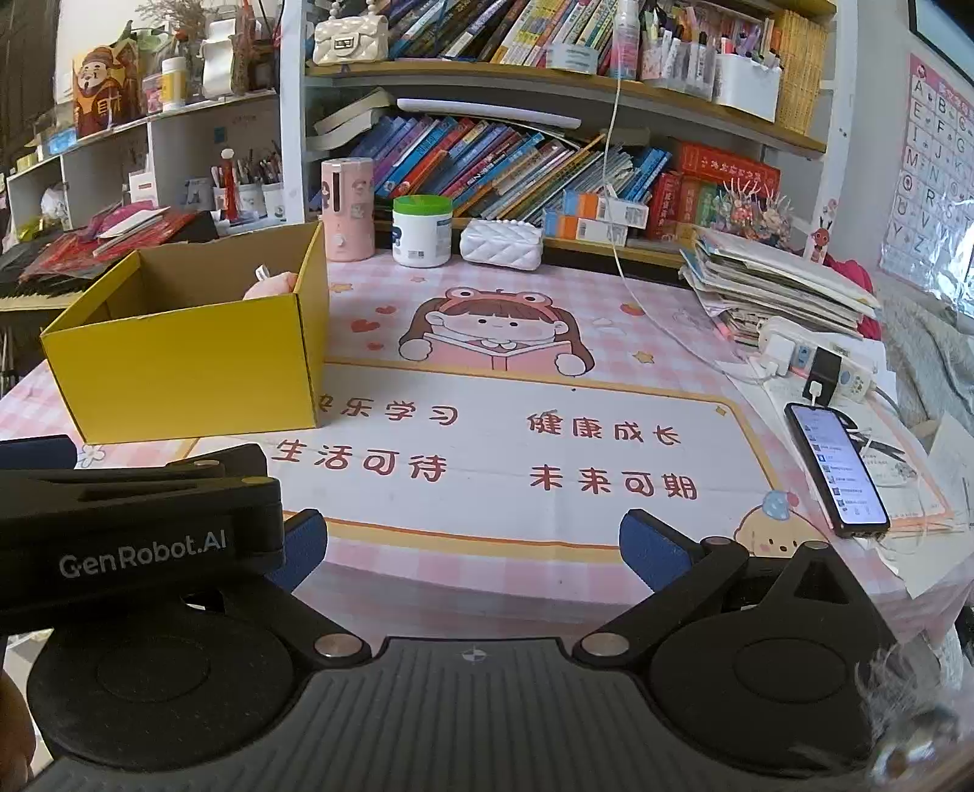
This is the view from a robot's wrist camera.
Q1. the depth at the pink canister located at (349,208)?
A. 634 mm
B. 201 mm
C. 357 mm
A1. A. 634 mm

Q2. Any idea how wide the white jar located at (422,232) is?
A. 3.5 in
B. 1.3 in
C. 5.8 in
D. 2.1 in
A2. A. 3.5 in

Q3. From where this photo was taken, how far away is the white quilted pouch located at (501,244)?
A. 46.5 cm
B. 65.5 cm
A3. B. 65.5 cm

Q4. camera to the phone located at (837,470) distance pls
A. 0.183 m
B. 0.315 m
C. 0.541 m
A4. B. 0.315 m

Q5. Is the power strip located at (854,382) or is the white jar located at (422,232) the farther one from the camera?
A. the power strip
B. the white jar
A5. B. the white jar

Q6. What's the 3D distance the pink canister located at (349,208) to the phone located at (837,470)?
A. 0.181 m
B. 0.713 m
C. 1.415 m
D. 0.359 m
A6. B. 0.713 m

